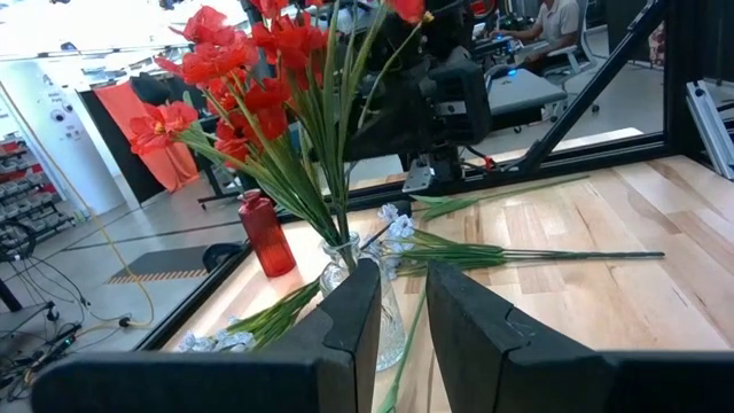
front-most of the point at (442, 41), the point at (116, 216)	point at (442, 41)
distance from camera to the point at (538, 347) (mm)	59
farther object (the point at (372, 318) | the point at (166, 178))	point at (166, 178)
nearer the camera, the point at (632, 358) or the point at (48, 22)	point at (632, 358)
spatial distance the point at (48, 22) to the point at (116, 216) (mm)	2529
